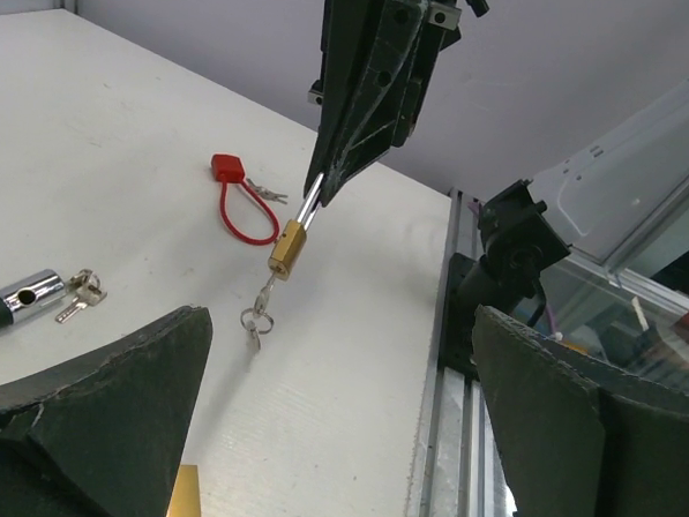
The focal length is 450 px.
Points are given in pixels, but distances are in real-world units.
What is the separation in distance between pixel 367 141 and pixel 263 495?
0.789 feet

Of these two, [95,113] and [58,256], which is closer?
[58,256]

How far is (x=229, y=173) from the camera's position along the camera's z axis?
0.517 m

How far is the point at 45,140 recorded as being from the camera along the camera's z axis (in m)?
0.463

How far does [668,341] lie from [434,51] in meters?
0.652

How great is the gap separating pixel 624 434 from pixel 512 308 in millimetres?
440

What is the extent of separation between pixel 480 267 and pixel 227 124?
0.398m

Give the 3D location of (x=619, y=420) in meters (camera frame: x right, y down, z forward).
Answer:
(0.043, 0.025, 0.070)

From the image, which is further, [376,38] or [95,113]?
[95,113]

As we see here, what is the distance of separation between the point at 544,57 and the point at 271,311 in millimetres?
536

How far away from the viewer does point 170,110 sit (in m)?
0.605

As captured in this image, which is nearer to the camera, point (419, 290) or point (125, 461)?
point (125, 461)

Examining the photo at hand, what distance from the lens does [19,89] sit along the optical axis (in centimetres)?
51.0

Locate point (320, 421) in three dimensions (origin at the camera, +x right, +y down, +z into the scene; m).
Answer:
(-0.019, 0.124, 0.342)

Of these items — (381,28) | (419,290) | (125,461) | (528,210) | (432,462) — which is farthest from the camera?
(419,290)

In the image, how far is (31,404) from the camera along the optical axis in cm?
6.7

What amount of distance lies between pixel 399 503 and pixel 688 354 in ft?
1.951

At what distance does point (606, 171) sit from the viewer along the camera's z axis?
38.7 centimetres

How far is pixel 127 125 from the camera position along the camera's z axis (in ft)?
1.772

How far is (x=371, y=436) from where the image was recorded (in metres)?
0.348

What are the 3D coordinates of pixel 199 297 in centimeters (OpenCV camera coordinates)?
(-12.5, 3.3, 38.6)

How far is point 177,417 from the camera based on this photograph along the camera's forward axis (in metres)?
0.121

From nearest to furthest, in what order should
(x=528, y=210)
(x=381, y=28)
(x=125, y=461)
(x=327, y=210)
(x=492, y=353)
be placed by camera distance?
(x=125, y=461)
(x=492, y=353)
(x=381, y=28)
(x=528, y=210)
(x=327, y=210)
